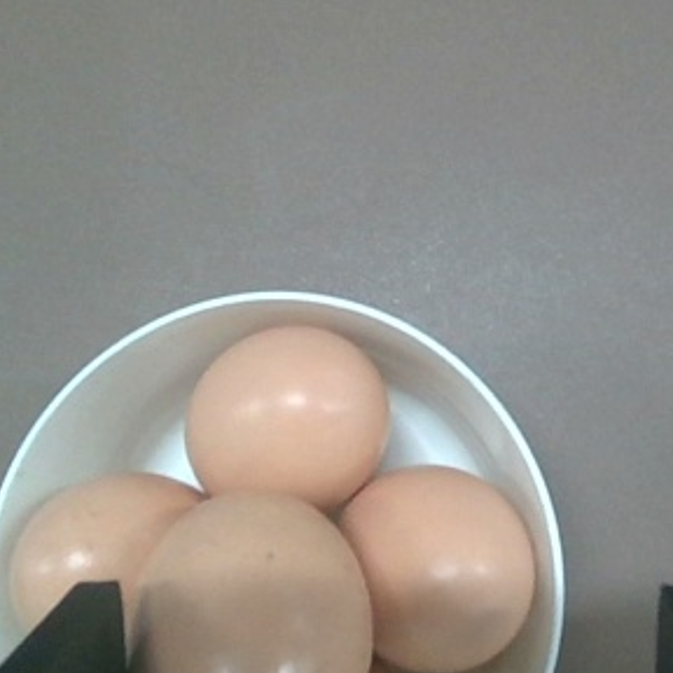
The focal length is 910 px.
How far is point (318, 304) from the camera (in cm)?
19.3
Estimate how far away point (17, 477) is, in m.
0.182
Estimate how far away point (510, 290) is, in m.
0.237
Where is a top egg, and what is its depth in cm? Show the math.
Position in the image: (286, 414)
Opposite edges: (191, 399), (387, 428)
Apparent span = sqrt((387 - 191)**2 + (428 - 399)**2) = 198 px
Actual span ~ 4.2 cm
Distance = focal length * actual span / apparent span = 910 * 4.2 / 198 = 19.3 cm
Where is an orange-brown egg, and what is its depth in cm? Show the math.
Position in the image: (442, 547)
Opposite edges: (417, 469), (474, 667)
Apparent span = sqrt((474 - 417)**2 + (667 - 469)**2) = 206 px
Actual span ~ 4.0 cm
Distance = focal length * actual span / apparent span = 910 * 4.0 / 206 = 17.7 cm
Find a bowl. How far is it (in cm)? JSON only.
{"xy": [115, 419], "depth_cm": 19.9}
